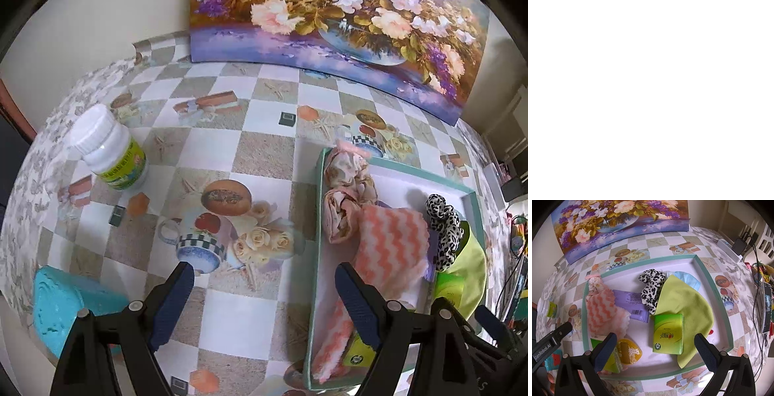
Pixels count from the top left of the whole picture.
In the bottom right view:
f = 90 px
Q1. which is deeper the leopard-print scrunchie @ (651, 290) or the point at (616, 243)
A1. The point at (616, 243)

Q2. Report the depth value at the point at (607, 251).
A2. 26.5 cm

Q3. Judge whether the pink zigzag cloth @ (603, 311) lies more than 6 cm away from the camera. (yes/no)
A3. Yes

